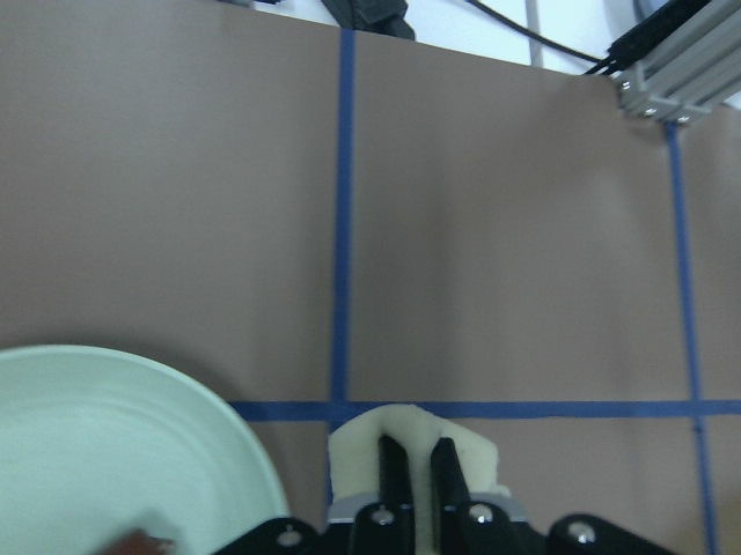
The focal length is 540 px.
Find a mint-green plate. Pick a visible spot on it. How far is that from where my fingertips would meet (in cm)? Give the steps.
Where the fingertips would meet: pixel (414, 471), depth: about 16.0 cm
Mint-green plate: pixel (117, 444), depth: about 24.2 cm
Ahead = object depth - fingertip depth = 24.2 - 16.0 = 8.2 cm
Right of the fingertips: about -12.9 cm
Down from the fingertips: about 1.8 cm
Straight-line distance = sqrt(ahead^2 + right^2 + down^2) = sqrt(8.2^2 + (-12.9)^2 + 1.8^2) = 15.4 cm
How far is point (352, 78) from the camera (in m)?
0.331
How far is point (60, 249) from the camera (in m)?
0.259
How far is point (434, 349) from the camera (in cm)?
30.6
